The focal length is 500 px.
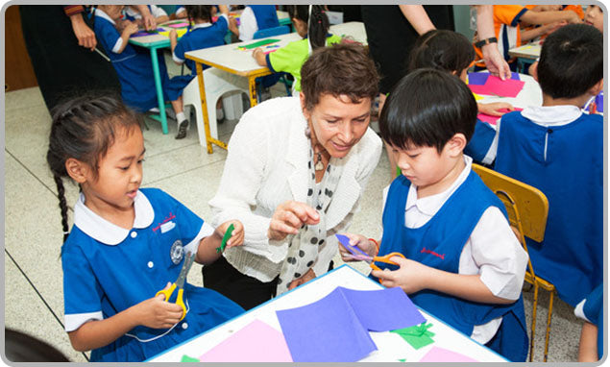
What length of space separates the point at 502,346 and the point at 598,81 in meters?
1.09

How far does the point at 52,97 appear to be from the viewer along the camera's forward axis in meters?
3.33

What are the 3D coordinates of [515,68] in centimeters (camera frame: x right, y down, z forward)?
(165, -90, 391)

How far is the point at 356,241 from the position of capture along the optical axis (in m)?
1.35

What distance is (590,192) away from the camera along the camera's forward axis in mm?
1733

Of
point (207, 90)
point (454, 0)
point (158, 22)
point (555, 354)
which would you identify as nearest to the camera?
point (555, 354)

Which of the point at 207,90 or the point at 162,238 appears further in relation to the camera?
the point at 207,90

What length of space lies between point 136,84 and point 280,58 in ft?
4.97

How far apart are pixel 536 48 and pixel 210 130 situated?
2.44 metres

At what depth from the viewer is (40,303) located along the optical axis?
2.21 m

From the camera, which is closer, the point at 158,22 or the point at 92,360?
the point at 92,360

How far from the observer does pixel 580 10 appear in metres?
4.32

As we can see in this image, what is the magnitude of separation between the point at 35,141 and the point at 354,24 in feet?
9.56

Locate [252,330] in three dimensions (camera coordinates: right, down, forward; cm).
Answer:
(-11, 30, 102)

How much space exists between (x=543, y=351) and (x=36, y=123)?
177 inches

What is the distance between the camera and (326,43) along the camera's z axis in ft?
10.6

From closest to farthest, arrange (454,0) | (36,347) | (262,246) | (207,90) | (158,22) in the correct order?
1. (36,347)
2. (262,246)
3. (454,0)
4. (207,90)
5. (158,22)

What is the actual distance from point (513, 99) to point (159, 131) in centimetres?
299

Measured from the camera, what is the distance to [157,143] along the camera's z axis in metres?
4.08

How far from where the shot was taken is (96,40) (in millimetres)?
3184

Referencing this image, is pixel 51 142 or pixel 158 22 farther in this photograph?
pixel 158 22

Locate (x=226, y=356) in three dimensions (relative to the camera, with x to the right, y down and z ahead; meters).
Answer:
(-0.15, 0.33, 0.95)

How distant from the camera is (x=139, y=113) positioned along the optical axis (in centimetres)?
135
